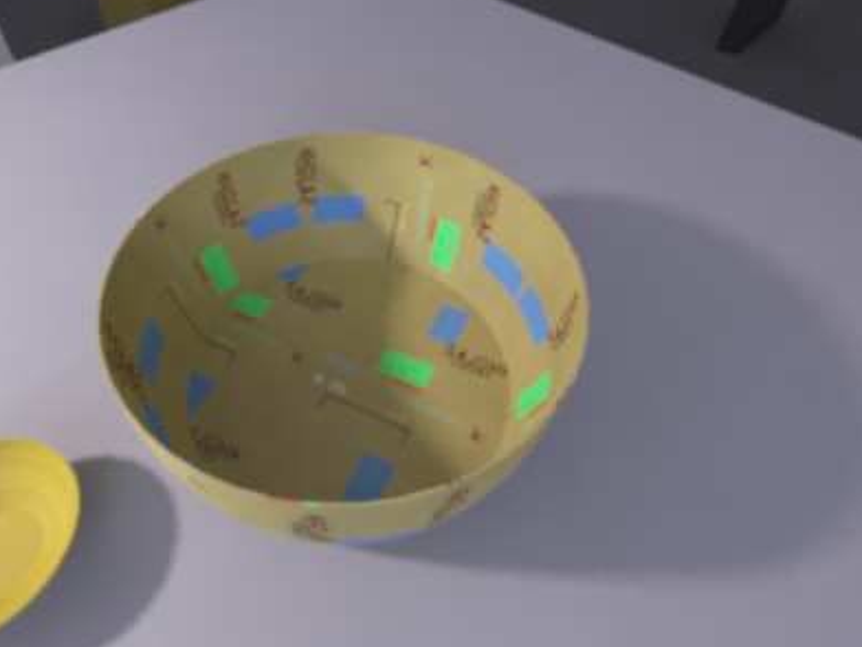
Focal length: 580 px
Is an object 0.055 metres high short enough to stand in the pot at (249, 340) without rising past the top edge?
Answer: yes
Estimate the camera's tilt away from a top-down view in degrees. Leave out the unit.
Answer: 38
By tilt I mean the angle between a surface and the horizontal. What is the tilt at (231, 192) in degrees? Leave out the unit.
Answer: 86
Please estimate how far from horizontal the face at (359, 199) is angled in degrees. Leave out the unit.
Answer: 79
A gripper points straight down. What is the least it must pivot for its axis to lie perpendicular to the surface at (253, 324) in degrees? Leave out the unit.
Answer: 0
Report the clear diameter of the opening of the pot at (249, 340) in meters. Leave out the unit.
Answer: 0.206
